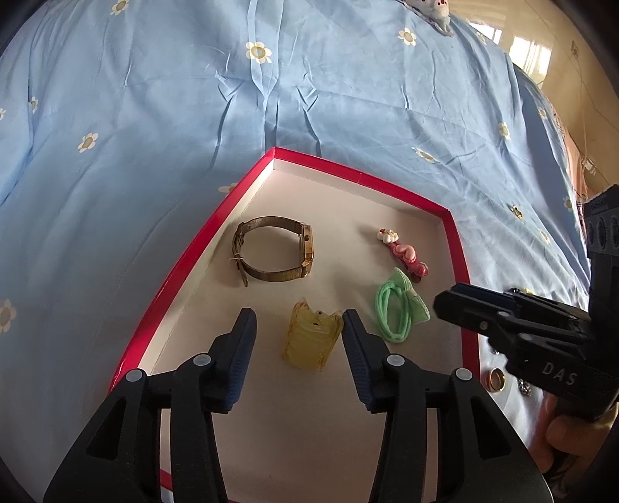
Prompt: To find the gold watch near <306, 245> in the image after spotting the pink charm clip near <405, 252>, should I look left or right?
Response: left

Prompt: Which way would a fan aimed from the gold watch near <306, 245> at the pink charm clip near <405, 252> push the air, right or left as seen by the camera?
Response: right

